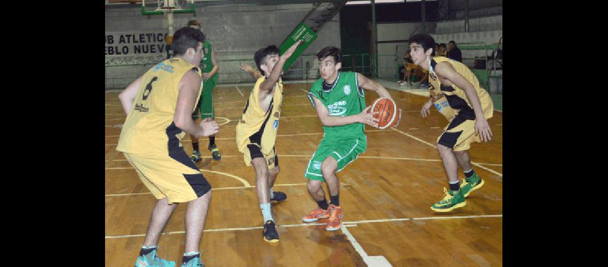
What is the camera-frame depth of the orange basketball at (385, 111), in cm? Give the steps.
Edge pixels: (384, 97), (384, 129)
Actual size parallel to the image plane ≈ 25.2 cm
Apparent size = 129 - 97 = 32 px
Focal length ≈ 650 px
Depth = focal length * actual size / apparent size = 650 * 25.2 / 32 = 511.9 cm
